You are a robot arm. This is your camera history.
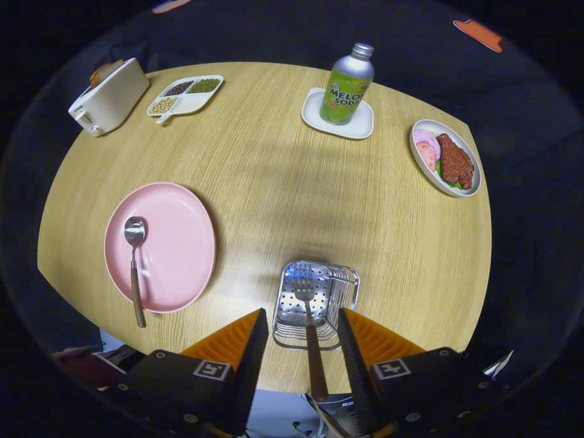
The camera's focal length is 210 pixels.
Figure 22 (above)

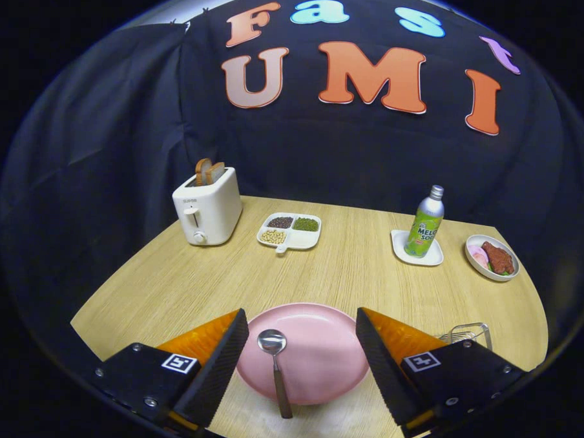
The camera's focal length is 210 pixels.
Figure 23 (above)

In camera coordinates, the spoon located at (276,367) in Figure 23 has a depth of 0.22 m.
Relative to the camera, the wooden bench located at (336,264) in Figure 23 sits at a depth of 0.43 m.
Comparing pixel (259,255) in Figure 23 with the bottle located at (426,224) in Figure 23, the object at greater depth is pixel (259,255) in Figure 23.
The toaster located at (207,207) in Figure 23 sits 0.44 m from the camera.
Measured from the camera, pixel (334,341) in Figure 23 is 0.26 m away.
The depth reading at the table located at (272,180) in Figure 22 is 0.31 m.
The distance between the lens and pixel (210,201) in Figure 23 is 0.44 m.
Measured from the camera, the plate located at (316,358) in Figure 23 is 0.24 m away.
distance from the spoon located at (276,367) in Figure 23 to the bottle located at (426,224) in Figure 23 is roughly 0.41 m
